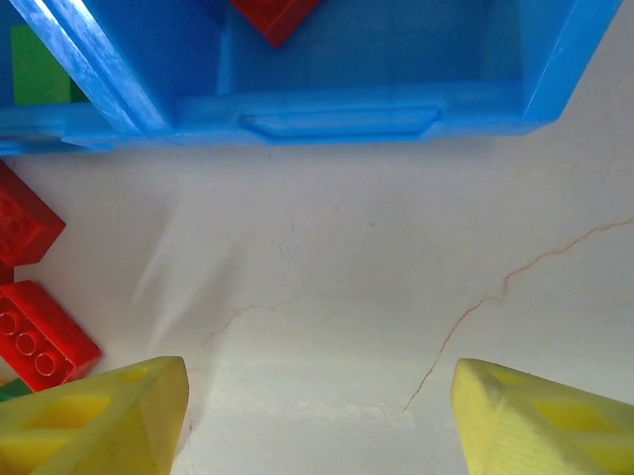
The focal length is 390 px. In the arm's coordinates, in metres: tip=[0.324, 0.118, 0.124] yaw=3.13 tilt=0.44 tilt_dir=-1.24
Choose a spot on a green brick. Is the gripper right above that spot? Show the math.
Green brick: at (41, 79)
Spot straight below the gripper: (353, 291)
Gap right in the image ≈ -0.147 m
Gap up in the image ≈ 0.104 m
Image right, in the arm's axes = (cos(yaw), sin(yaw)) = (cos(3.13), sin(3.13)) = (-1.000, 0.012)
Image up, in the arm's axes = (-sin(yaw), cos(yaw)) = (-0.012, -1.000)
Move = gap right × image right + gap up × image up = -0.147 × (-1.000, 0.012) + 0.104 × (-0.012, -1.000) = (0.146, -0.106) m
Goal = tip + move = (0.324, 0.118) + (0.146, -0.106) = (0.470, 0.012) m
Length of the move = √(0.146² + (-0.106)²) = 0.180 m
Lined up (within 0.02 m)? 0.180 ≥ 0.02, so no
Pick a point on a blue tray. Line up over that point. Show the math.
Blue tray: at (170, 71)
Spot straight below the gripper: (353, 291)
Gap right in the image ≈ -0.067 m
Gap up in the image ≈ 0.094 m
Image right, in the arm's axes = (cos(yaw), sin(yaw)) = (cos(3.13), sin(3.13)) = (-1.000, 0.012)
Image up, in the arm's axes = (-sin(yaw), cos(yaw)) = (-0.012, -1.000)
Move = gap right × image right + gap up × image up = -0.067 × (-1.000, 0.012) + 0.094 × (-0.012, -1.000) = (0.066, -0.095) m
Goal = tip + move = (0.324, 0.118) + (0.066, -0.095) = (0.390, 0.023) m
Length of the move = √(0.066² + (-0.095)²) = 0.116 m
Lined up already (within 0.02 m)? 0.116 ≥ 0.02, so no
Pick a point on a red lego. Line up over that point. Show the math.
Red lego: at (50, 351)
Spot straight below the gripper: (353, 291)
Gap right in the image ≈ -0.165 m
Gap up in the image ≈ -0.036 m
Image right, in the arm's axes = (cos(yaw), sin(yaw)) = (cos(3.13), sin(3.13)) = (-1.000, 0.012)
Image up, in the arm's axes = (-sin(yaw), cos(yaw)) = (-0.012, -1.000)
Move = gap right × image right + gap up × image up = -0.165 × (-1.000, 0.012) + (-0.036) × (-0.012, -1.000) = (0.165, 0.034) m
Goal = tip + move = (0.324, 0.118) + (0.165, 0.034) = (0.489, 0.152) m
Length of the move = √(0.165² + 0.034²) = 0.168 m
Lined up already (within 0.02 m)? 0.168 ≥ 0.02, so no
